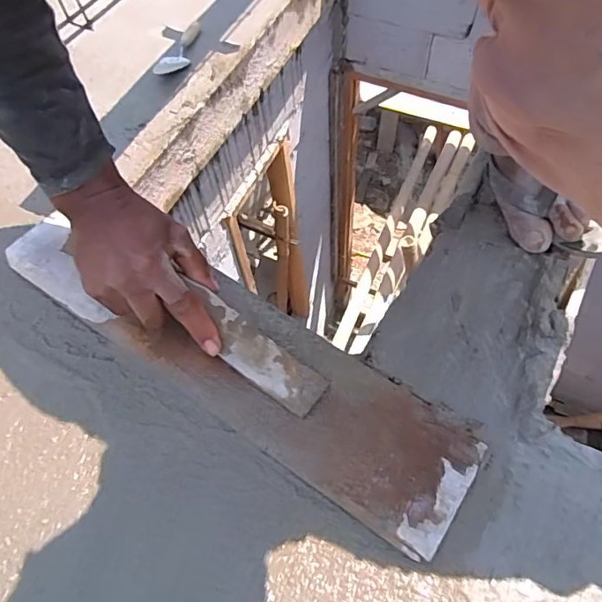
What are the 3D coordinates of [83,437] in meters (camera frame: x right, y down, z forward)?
(-0.179, 0.111, 0.425)

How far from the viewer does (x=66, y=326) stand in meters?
0.480

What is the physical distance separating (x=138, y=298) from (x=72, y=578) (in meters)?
0.204

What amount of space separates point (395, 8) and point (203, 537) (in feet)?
7.145

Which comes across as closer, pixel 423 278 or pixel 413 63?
pixel 423 278

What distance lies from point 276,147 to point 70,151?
1.759 metres

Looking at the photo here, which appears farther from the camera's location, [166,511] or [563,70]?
[166,511]

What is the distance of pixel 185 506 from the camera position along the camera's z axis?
395mm

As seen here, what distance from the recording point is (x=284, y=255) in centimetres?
266.3

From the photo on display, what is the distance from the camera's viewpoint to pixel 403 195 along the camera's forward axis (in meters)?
2.284

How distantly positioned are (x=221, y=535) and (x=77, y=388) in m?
0.178

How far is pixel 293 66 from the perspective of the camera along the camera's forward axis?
6.378ft

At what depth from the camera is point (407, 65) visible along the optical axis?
6.939 feet

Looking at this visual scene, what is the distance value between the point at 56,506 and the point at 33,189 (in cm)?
110.9

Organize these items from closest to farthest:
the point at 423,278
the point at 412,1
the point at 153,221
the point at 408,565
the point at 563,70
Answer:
the point at 563,70 < the point at 408,565 < the point at 153,221 < the point at 423,278 < the point at 412,1

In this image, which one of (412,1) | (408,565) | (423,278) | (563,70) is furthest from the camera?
(412,1)

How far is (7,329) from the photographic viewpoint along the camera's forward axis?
48.2 cm

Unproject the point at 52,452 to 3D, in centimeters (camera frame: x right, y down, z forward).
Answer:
(-20.1, 12.1, 42.0)

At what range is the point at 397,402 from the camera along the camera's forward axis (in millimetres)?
418

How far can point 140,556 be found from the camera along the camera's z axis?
379 mm

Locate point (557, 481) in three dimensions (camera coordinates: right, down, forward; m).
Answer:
(0.192, 0.134, 0.388)

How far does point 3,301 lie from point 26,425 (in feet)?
0.453

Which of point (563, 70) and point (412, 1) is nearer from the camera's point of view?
point (563, 70)
